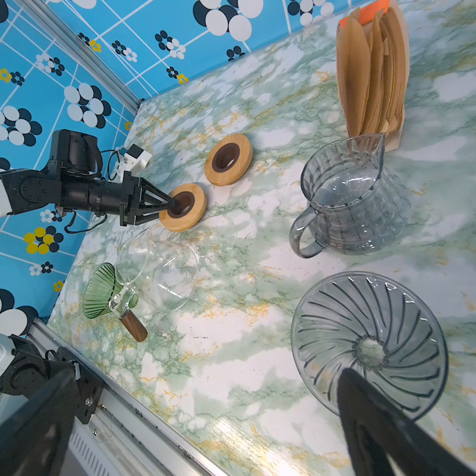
**The grey pitcher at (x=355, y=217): nearer than 6.9 in to the end effector's fingertips? Answer yes or no.**
No

